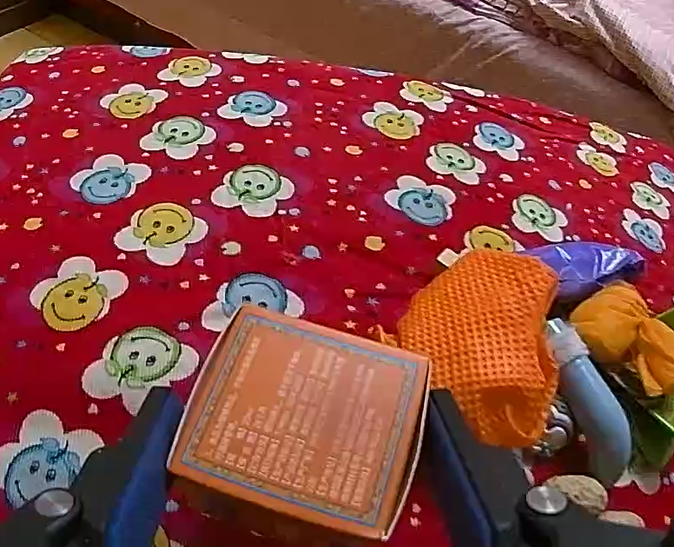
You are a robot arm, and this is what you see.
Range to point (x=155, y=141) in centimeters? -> 27.3
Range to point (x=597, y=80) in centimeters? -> 77.9
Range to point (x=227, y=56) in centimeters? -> 34.6
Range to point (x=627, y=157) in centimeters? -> 37.3
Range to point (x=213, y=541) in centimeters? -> 15.1
